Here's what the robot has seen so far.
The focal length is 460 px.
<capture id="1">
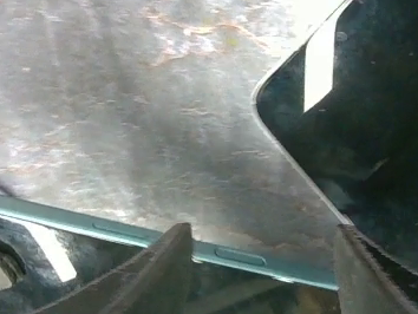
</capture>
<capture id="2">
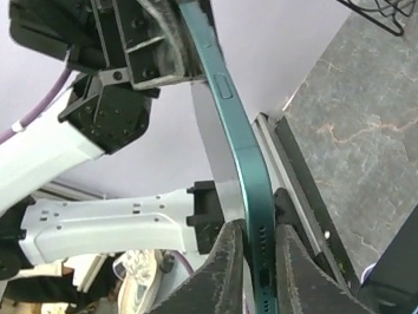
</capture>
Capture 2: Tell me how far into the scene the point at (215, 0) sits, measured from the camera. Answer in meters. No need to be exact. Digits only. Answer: 0.73
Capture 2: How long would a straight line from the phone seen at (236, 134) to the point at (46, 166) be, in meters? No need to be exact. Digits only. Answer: 0.36
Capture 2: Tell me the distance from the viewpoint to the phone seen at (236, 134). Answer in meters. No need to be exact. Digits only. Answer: 0.14
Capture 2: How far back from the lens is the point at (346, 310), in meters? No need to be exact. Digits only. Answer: 0.08
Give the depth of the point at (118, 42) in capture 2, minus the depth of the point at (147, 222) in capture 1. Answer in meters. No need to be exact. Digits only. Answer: 0.08
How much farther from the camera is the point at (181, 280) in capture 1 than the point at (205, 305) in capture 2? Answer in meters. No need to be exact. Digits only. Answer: 0.04
